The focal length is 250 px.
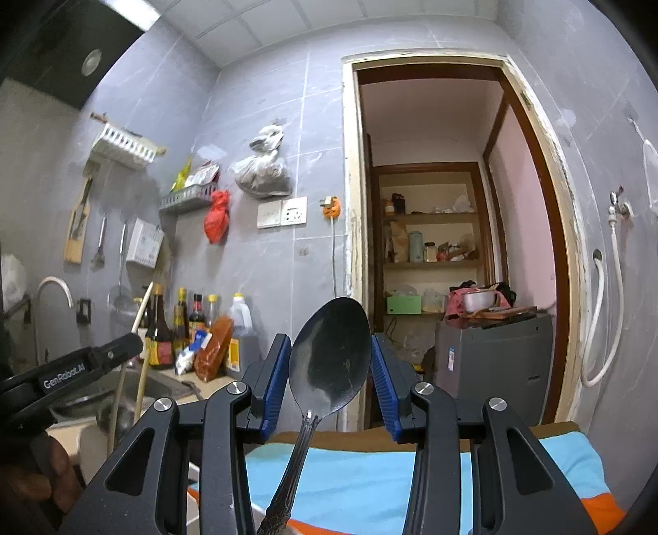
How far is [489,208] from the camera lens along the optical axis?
1.62 metres

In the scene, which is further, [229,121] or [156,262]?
[229,121]

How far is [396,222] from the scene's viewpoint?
195.6 centimetres

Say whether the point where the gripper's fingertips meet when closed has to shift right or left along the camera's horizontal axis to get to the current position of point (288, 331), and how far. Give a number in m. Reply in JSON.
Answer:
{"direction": "left", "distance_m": 0.113}

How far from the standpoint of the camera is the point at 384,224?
6.434 feet

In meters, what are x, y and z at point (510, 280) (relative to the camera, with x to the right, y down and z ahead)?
(1.246, 0.039, 1.377)

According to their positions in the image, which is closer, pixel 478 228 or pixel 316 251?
pixel 316 251

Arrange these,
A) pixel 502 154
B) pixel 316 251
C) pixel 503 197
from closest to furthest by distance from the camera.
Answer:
pixel 316 251, pixel 502 154, pixel 503 197

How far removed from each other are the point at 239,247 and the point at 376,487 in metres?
0.77

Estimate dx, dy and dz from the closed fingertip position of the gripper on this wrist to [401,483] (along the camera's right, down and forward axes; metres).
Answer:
(0.086, 0.206, 0.081)

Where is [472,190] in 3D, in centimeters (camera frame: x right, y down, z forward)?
(119.3, -69.1, 173.3)

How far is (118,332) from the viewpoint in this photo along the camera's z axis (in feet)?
2.13

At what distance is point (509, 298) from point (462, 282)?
0.48 metres

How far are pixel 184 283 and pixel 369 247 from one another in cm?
70.6

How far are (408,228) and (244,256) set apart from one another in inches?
60.76

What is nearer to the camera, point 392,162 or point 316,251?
point 316,251

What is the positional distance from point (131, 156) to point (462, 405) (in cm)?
100.9

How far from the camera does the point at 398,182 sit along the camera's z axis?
2.01m

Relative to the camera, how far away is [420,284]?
1.89m

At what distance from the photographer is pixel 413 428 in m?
0.06

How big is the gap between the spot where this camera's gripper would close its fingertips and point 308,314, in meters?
0.59

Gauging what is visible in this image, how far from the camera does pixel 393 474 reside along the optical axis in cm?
22.8

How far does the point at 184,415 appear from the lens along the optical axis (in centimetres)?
6.4

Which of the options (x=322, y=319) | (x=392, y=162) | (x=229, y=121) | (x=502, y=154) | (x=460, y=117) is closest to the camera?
(x=322, y=319)

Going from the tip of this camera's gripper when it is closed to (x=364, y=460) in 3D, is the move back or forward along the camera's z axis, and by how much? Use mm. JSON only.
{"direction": "forward", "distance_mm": 133}

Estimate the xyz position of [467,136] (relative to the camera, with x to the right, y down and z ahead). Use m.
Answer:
(1.209, -1.189, 1.684)

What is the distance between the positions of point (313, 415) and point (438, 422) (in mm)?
59
